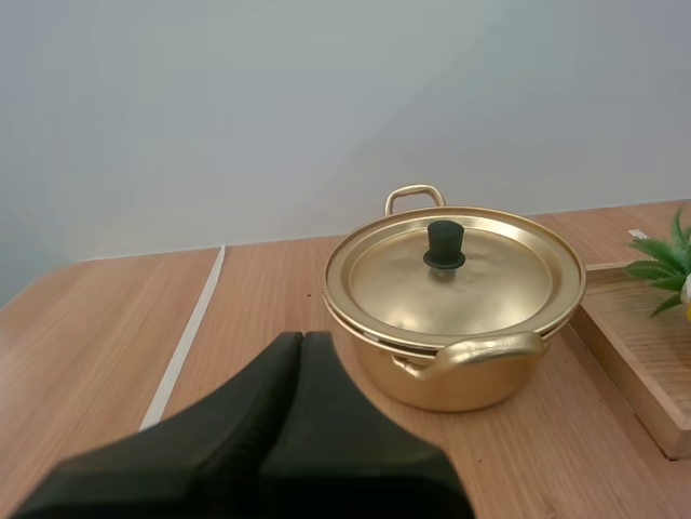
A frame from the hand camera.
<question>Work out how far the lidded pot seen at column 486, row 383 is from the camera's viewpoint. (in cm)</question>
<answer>24.3 cm</answer>
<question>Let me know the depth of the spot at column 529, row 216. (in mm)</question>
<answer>497 mm</answer>
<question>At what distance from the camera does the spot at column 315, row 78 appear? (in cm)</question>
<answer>41.2 cm</answer>
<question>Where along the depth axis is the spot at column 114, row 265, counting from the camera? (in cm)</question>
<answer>49.1 cm</answer>
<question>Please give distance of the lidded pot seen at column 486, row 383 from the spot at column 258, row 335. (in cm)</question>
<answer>19.5 cm</answer>
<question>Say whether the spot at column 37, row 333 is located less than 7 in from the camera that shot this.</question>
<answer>no</answer>
